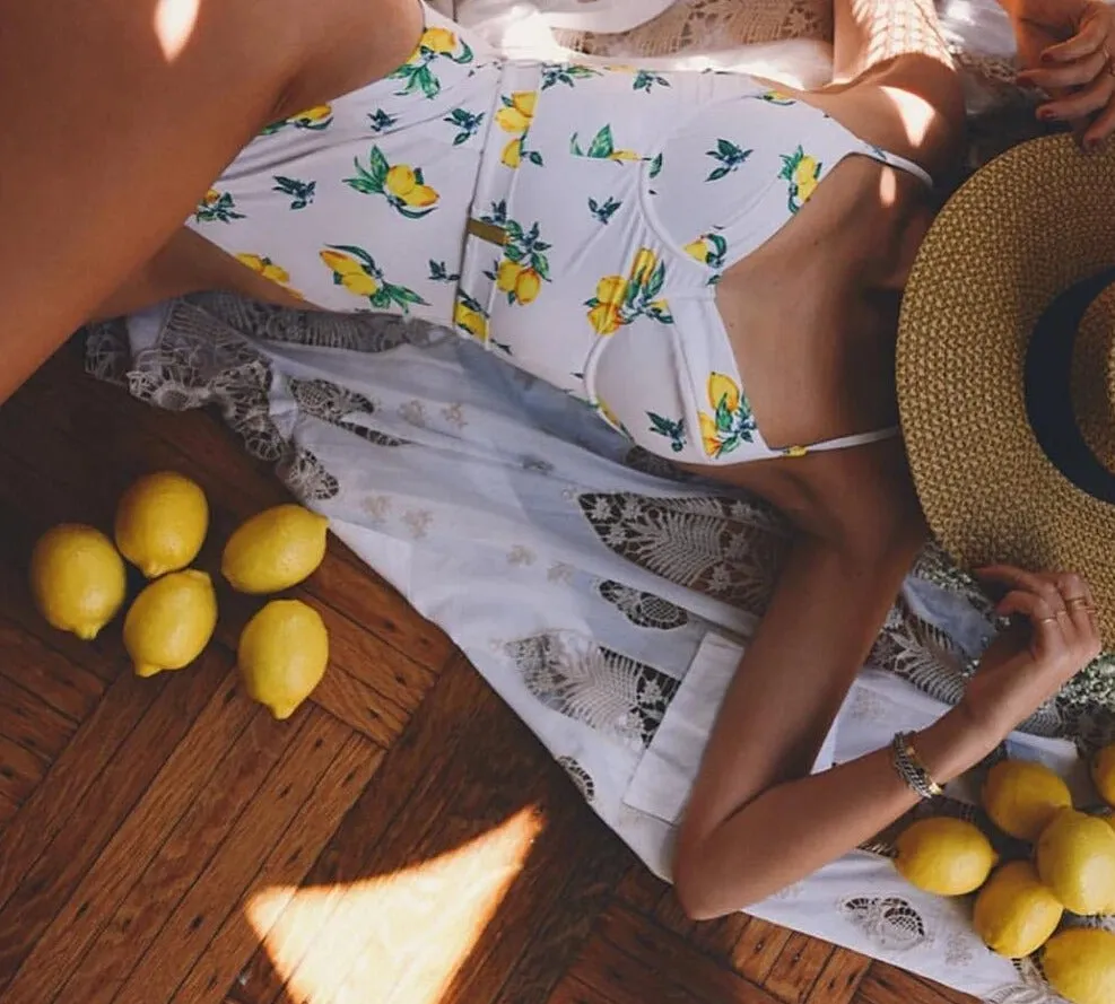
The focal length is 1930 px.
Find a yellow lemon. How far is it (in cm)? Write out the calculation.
Pixel: (282, 655)
Opposite edges: (272, 714), (293, 600)
Size in the image = sqrt((293 - 272)**2 + (714 - 600)**2) = 116 px
Physical size ~ 8.5 cm
Depth = focal length * physical size / size in the image = 1930 * 8.5 / 116 = 141.4 cm
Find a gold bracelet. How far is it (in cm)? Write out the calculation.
Pixel: (912, 767)
Opposite edges: (895, 734), (931, 797)
Size in the image = sqrt((931 - 895)**2 + (797 - 734)**2) = 73 px
Physical size ~ 5.0 cm
Depth = focal length * physical size / size in the image = 1930 * 5.0 / 73 = 132.2 cm
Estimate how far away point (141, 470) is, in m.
1.469
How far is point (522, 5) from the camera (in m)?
1.516
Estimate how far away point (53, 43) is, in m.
1.010
